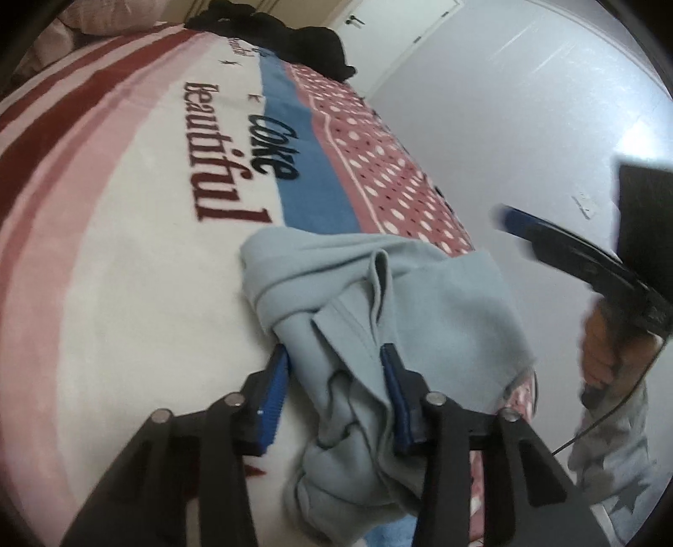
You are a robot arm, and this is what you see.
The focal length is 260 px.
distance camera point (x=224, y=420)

about 65 mm

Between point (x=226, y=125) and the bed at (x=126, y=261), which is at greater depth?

point (x=226, y=125)

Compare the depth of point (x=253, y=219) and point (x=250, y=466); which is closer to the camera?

point (x=250, y=466)

